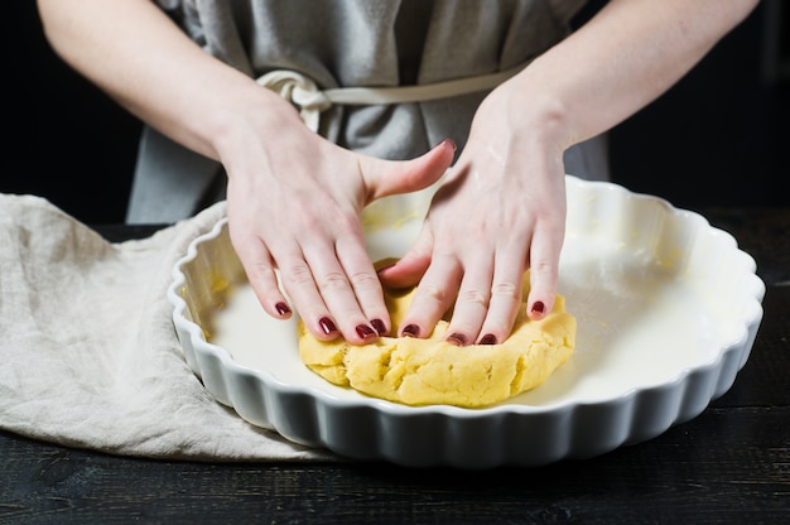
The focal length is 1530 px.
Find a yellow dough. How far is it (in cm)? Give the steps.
Pixel: (444, 360)
Edges: (308, 365), (571, 352)
Size in the image = √((571 − 308)² + (365 − 352)²) = 263 px
Real size ≈ 15.5 cm
Distance = focal length × real size ÷ size in the image = 1530 × 15.5 ÷ 263 = 90.2 cm
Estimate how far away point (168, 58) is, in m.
1.12
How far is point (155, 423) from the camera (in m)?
0.91
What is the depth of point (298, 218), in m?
0.99
